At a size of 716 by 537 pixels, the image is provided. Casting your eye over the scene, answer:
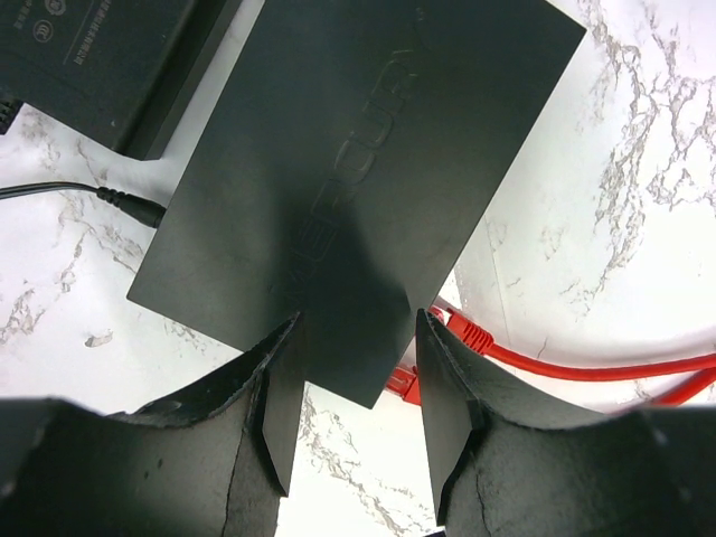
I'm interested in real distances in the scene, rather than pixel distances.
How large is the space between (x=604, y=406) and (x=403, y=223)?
0.142 meters

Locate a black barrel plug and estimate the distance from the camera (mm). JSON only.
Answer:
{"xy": [133, 206], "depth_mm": 154}

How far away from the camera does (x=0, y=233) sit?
168 mm

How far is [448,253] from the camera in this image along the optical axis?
6.32 inches

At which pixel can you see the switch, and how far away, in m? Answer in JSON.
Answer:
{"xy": [358, 168], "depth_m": 0.152}

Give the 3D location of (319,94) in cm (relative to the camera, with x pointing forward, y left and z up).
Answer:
(14.6, 1.5, 5.8)

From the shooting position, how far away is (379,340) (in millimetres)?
164

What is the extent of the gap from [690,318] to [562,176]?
0.315 ft

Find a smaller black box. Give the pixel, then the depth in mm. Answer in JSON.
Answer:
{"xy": [101, 56], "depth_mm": 127}

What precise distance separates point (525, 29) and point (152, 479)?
0.165 meters

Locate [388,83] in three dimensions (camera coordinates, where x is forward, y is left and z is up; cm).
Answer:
(14.7, -0.8, 6.3)

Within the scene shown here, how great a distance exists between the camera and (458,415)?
0.280 feet

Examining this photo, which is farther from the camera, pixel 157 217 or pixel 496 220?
pixel 496 220

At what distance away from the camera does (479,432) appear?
0.233 ft

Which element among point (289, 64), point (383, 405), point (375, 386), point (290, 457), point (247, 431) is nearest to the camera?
point (247, 431)

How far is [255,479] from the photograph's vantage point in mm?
79

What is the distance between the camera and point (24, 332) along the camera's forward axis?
176 mm

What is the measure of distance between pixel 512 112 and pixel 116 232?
0.156 m

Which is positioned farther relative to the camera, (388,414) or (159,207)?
(388,414)

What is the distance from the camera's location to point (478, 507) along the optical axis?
7.2 cm
